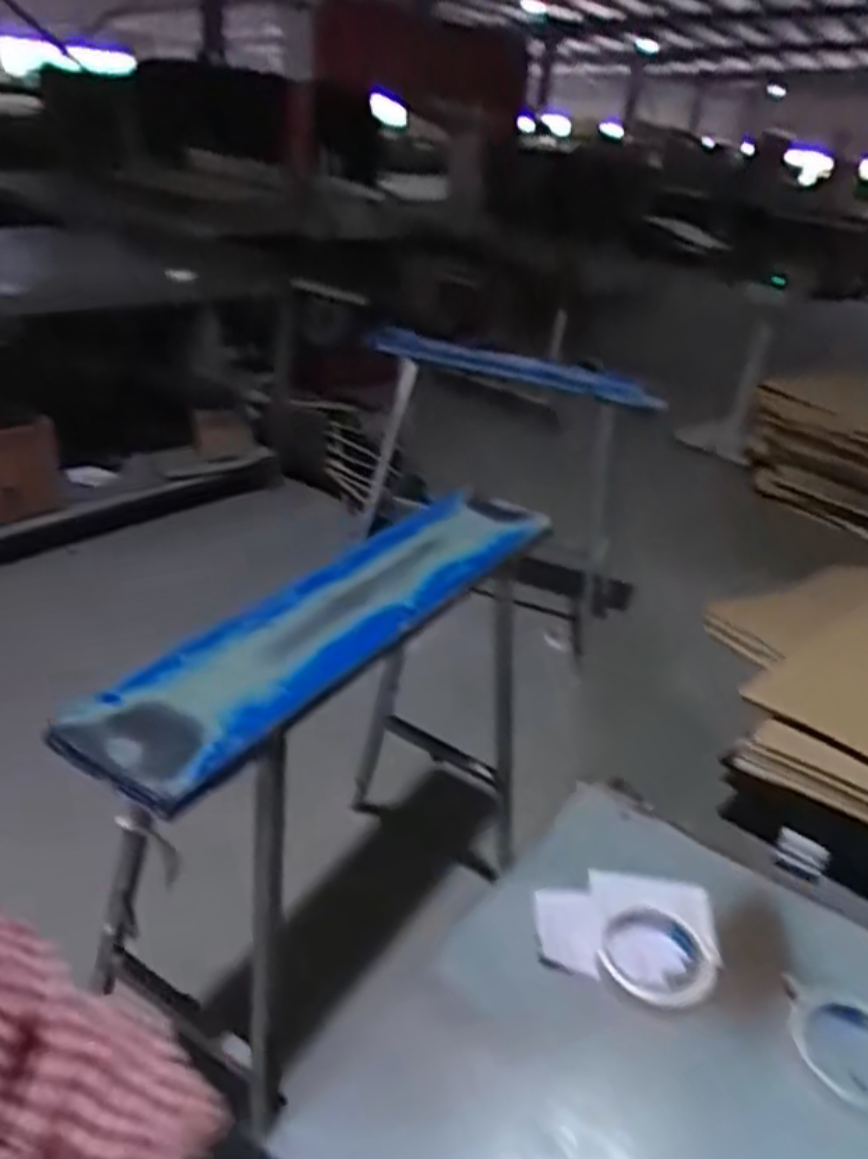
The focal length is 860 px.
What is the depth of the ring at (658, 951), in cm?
70.9
